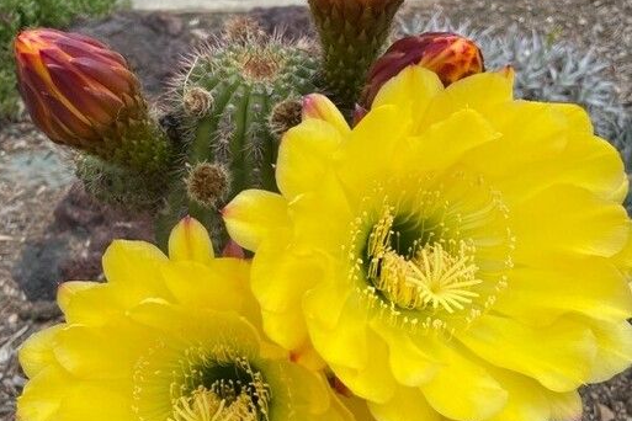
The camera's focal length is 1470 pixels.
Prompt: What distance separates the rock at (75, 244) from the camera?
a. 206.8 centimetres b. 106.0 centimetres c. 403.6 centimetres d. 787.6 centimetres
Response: b

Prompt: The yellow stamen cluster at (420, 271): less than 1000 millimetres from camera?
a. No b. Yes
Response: b

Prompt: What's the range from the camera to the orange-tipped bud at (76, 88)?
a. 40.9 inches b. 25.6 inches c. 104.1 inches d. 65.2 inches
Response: b

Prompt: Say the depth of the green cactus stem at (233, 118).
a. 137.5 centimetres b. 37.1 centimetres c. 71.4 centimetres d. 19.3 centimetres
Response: c

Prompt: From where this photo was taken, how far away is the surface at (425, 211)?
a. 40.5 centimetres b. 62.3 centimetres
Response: b

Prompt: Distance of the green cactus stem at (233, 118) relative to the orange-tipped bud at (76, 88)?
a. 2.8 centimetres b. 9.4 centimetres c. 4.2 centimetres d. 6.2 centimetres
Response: b

